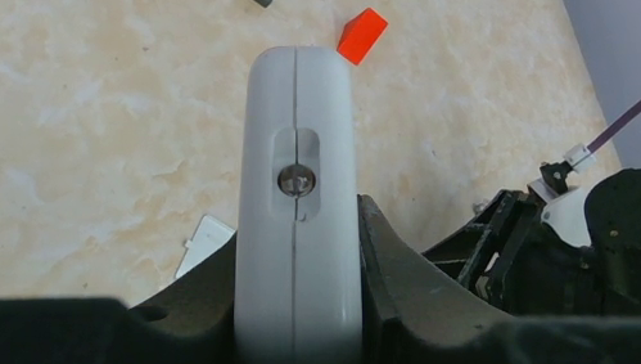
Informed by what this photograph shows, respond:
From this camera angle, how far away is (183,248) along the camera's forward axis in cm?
36.8

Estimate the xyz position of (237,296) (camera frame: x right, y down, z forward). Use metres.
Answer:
(-0.012, 0.016, 0.081)

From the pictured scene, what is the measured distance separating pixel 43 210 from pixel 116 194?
43mm

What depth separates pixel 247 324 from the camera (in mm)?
78

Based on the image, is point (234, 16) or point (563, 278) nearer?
point (563, 278)

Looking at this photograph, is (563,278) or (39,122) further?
(563,278)

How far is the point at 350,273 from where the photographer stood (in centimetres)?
8.3

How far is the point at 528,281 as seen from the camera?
1.219 ft

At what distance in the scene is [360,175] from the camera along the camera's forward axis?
476 millimetres

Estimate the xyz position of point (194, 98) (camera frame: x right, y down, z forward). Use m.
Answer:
(-0.092, -0.061, 0.399)

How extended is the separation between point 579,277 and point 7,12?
39.6 cm

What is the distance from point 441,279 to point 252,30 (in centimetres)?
38.2

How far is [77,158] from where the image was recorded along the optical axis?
341 millimetres

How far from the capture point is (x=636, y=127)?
80.2 centimetres

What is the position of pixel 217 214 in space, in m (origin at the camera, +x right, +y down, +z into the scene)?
(-0.072, 0.022, 0.389)

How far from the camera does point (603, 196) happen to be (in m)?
0.308

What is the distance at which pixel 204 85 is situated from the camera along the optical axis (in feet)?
1.335

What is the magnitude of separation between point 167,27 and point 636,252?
332 millimetres

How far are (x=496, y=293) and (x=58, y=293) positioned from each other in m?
0.268

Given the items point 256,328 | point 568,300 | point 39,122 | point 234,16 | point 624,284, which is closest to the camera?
point 256,328

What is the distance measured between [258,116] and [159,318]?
0.033m

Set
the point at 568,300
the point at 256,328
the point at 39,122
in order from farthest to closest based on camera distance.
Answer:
the point at 568,300
the point at 39,122
the point at 256,328

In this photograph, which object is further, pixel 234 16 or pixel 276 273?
pixel 234 16
